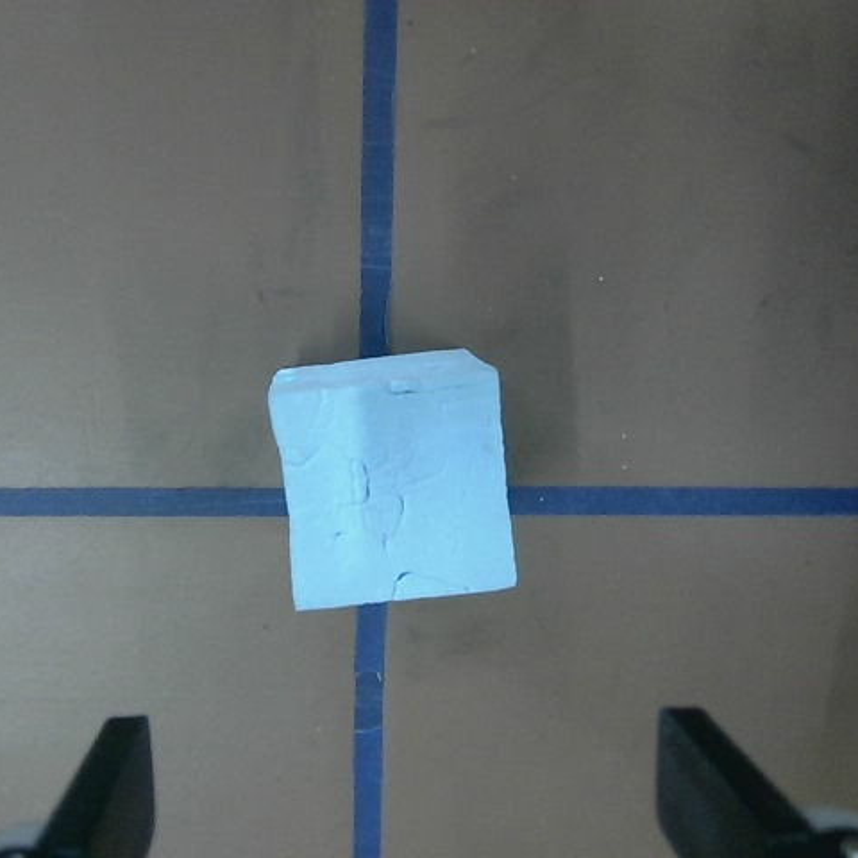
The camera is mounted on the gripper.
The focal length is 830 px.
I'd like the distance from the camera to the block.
around 211 millimetres

